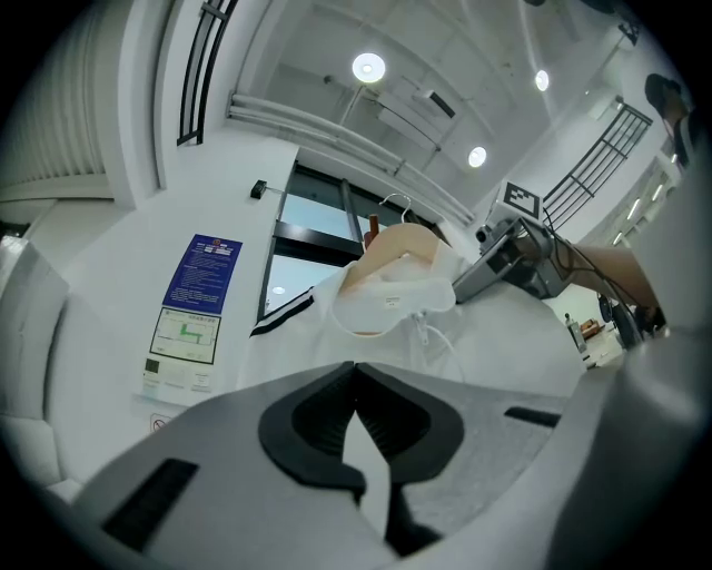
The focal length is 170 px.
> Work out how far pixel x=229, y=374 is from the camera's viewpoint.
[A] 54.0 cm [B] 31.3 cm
[A] 54.0 cm
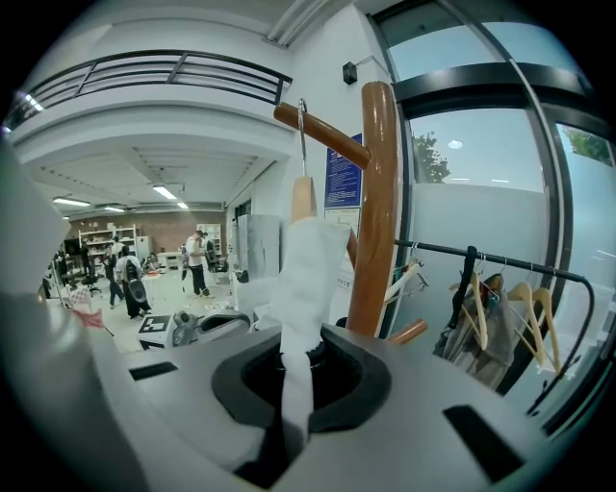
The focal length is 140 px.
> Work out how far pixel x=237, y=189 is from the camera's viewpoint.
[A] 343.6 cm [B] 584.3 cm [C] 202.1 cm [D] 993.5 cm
[A] 343.6 cm
